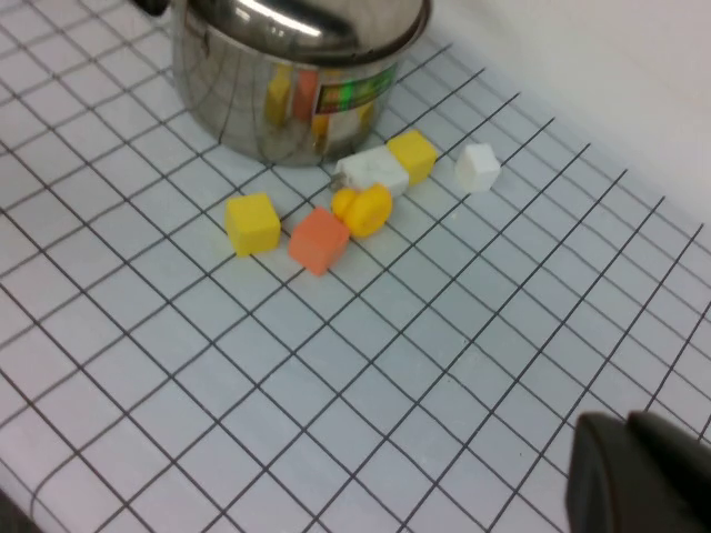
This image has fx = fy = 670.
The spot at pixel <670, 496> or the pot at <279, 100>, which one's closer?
spot at pixel <670, 496>
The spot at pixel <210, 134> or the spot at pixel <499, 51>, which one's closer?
spot at pixel <210, 134>
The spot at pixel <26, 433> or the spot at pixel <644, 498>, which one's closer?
spot at pixel <644, 498>
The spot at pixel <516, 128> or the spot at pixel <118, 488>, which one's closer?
spot at pixel <118, 488>
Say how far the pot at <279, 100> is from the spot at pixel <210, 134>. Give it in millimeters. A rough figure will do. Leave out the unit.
102
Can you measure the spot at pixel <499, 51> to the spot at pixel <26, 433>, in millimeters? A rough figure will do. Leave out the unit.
616
